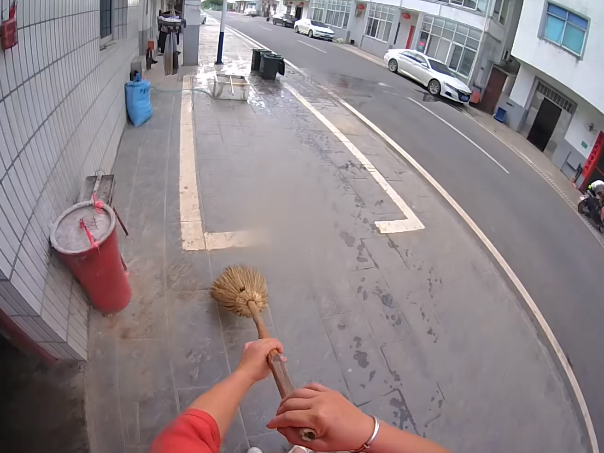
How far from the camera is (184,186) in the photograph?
2349 millimetres

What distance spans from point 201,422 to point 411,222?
2.797m

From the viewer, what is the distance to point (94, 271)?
1.064 metres

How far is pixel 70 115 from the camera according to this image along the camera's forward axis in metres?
1.200

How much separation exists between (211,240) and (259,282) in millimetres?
649

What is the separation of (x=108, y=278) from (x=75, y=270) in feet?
0.597

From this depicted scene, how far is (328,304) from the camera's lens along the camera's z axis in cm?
182.6

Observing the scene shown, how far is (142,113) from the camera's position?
9.810 feet

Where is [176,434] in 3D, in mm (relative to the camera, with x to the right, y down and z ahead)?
(-175, 308, 304)

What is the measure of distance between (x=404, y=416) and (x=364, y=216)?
5.822 ft

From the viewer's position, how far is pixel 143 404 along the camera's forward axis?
1075 millimetres

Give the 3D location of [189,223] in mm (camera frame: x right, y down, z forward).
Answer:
(-851, -21, 2039)

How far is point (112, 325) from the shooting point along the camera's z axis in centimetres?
131.3

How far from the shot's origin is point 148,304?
4.830ft

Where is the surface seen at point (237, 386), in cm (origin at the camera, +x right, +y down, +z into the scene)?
(-11.8, 31.0, 47.7)

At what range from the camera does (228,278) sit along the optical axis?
1.508 metres
